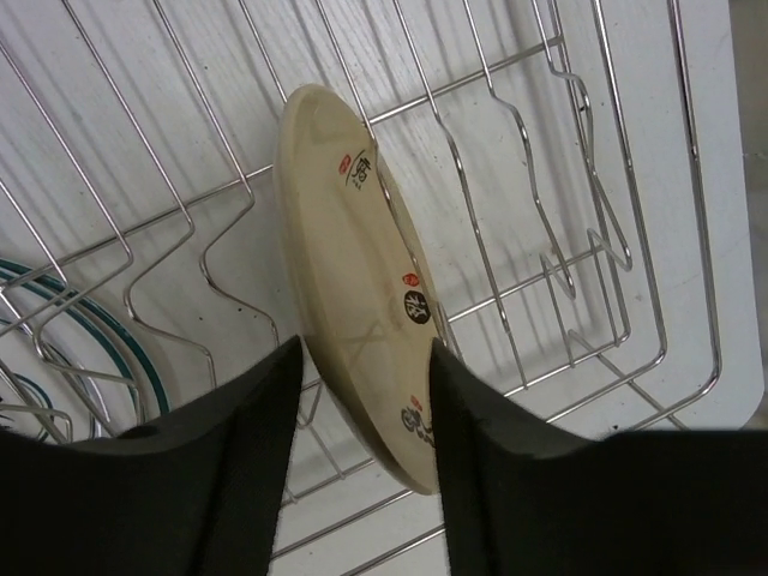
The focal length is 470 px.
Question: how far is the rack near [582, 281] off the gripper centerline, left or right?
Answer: Roughly 5.0 inches to the right for the rack near [582, 281].

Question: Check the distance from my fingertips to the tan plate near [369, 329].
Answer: 0.3 inches from the fingertips.

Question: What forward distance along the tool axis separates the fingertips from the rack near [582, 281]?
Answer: That'd be 4.2 inches.

